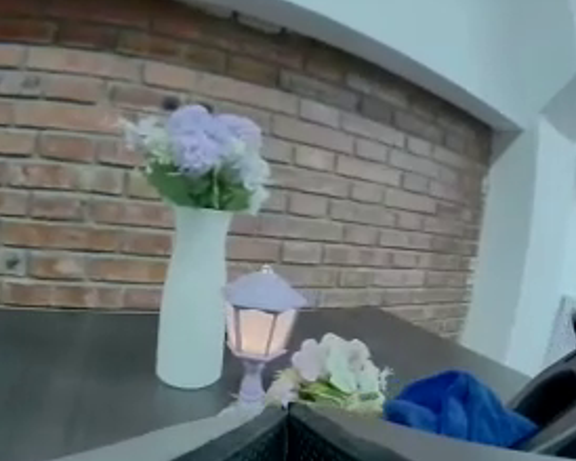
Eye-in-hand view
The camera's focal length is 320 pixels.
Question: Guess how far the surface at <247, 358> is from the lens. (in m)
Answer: Approximately 0.273 m.

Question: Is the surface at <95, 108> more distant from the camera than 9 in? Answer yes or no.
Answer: Yes.

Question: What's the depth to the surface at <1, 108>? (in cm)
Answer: Approximately 46.3 cm.

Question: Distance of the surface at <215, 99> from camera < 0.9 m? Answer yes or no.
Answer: Yes.

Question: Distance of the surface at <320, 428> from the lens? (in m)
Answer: Approximately 0.091 m.

